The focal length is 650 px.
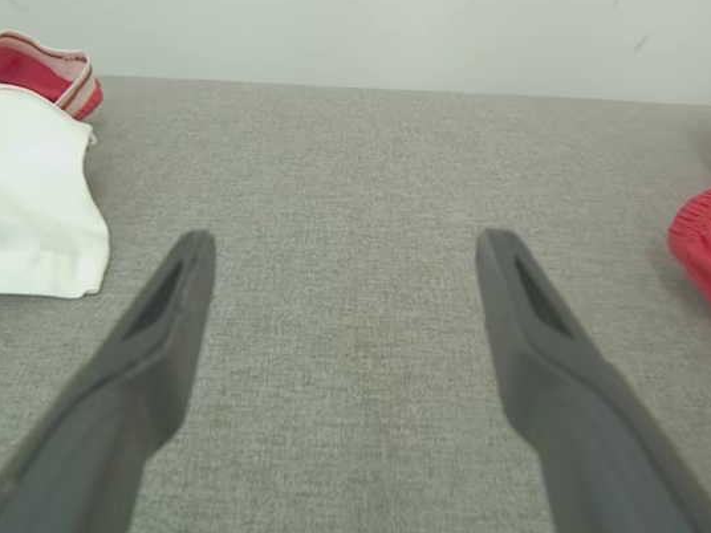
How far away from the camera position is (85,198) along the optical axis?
267 millimetres

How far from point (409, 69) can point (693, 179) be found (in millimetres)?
323

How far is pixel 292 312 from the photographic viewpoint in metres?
0.25

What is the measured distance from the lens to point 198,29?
583 millimetres

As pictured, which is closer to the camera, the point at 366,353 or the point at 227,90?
the point at 366,353

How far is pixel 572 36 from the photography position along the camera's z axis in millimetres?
589

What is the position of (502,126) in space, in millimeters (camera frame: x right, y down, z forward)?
(89, -86, 392)

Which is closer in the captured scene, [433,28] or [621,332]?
[621,332]

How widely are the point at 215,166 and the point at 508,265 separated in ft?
0.84

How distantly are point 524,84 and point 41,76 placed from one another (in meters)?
0.44

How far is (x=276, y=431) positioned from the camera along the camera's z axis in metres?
0.21

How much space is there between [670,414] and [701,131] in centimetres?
24.8

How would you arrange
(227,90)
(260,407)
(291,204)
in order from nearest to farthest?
(260,407)
(291,204)
(227,90)

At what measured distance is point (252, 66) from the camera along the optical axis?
601mm

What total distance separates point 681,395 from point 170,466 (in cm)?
17.3

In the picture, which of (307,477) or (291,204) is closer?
(307,477)

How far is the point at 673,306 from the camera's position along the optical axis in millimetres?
260

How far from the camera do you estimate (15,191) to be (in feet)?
0.84

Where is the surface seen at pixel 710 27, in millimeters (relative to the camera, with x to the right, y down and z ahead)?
(326, -221, 585)

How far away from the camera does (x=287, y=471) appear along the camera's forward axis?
7.91 inches

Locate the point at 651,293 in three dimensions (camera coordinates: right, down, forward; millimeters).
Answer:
(120, 11, 265)

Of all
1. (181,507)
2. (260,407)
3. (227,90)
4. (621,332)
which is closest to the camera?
(181,507)

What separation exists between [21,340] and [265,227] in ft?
0.36
